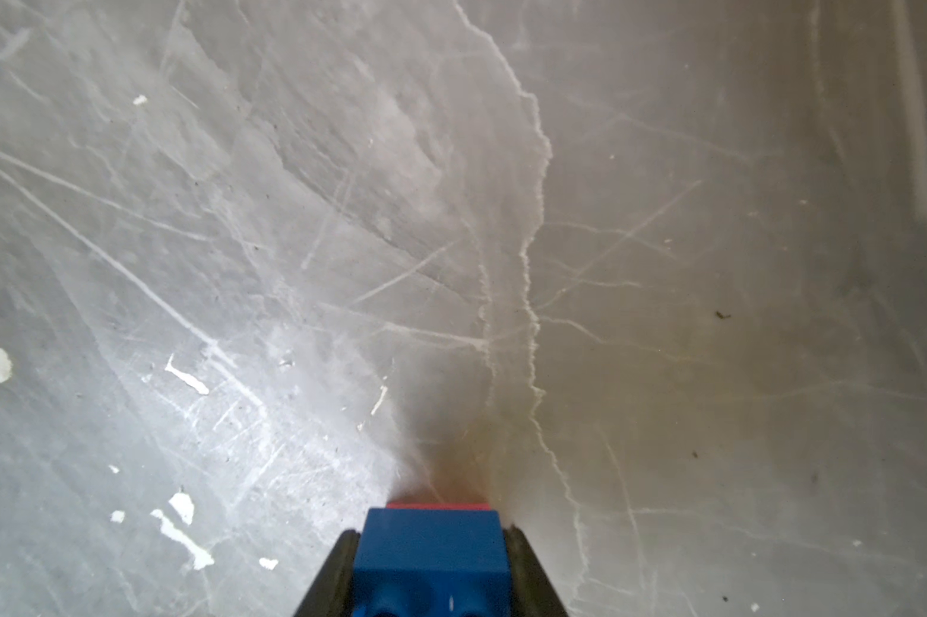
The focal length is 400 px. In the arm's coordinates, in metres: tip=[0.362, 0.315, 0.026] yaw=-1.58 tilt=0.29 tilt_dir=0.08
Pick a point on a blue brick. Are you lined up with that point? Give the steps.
Blue brick: pixel (432, 560)
Where the gripper would land: (424, 551)
Error right in the image ≈ 0.002 m
Error up in the image ≈ 0.013 m (measured in the arm's xy plane; from this camera angle, the point appears below the landing spot)
Image right, in the arm's axes = (cos(yaw), sin(yaw)) = (cos(-1.58), sin(-1.58)) = (-0.009, -1.000)
Image up, in the arm's axes = (-sin(yaw), cos(yaw)) = (1.000, -0.009)
Move = error right * image right + error up * image up = 0.002 * (-0.009, -1.000) + 0.013 * (1.000, -0.009) = (0.013, -0.002) m
Goal = tip + move = (0.362, 0.315) + (0.013, -0.002) = (0.375, 0.313) m
Distance to move = sqrt(0.013^2 + (-0.002)^2) = 0.013 m
Lined up (within 0.02 m)? 0.013 < 0.02, so yes
